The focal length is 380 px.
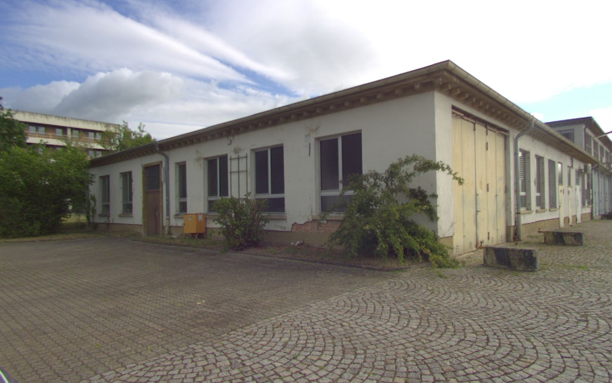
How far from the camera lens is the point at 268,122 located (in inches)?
484

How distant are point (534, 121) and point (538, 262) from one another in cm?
716

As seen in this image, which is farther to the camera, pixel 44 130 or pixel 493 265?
pixel 44 130

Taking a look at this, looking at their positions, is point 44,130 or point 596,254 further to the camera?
point 44,130

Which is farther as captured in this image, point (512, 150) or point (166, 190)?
point (166, 190)

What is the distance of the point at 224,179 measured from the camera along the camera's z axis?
16.4 metres

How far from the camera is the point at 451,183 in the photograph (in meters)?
8.95

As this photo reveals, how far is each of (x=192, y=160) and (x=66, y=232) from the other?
11.0 metres

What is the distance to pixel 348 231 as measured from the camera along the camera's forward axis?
30.8 feet

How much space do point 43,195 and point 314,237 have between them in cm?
1542

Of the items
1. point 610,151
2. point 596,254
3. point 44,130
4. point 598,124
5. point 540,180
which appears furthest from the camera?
point 44,130

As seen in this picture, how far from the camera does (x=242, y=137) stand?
13.3 metres

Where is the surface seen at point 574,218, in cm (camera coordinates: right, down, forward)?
(1538, 151, 2165)

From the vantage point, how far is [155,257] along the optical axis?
10.8m

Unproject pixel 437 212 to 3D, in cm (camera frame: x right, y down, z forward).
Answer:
(293, 46, 845)

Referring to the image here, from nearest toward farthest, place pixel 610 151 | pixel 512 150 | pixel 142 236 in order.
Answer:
pixel 512 150
pixel 142 236
pixel 610 151

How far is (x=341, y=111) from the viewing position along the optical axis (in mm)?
10340

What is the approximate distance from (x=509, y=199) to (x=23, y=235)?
2140 centimetres

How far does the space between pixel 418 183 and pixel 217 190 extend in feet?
31.7

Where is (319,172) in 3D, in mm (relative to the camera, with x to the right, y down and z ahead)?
(381, -538, 11040)

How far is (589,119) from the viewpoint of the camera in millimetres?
27467

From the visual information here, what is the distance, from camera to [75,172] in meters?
20.3

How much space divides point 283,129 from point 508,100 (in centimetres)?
648
